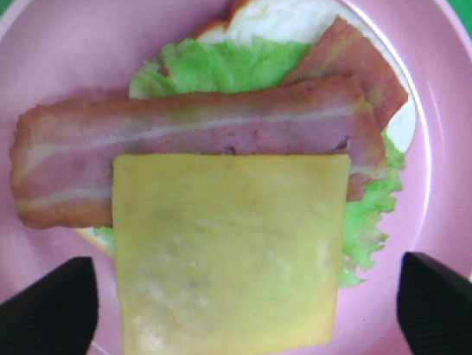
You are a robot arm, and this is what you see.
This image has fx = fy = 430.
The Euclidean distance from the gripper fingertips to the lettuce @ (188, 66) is seventy-eight millimetres.
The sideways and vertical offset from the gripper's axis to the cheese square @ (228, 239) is six millimetres left and one millimetre up.
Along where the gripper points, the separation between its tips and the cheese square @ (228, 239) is twenty-three millimetres.
